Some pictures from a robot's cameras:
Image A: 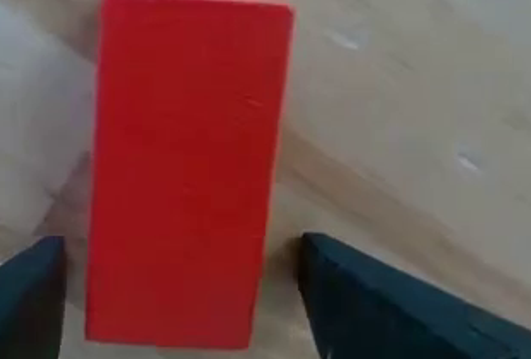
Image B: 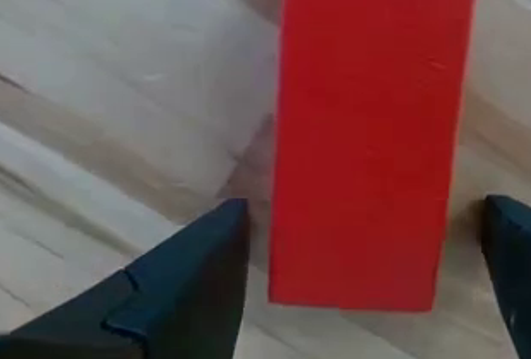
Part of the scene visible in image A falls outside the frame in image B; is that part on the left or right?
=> right
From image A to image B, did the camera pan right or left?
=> left
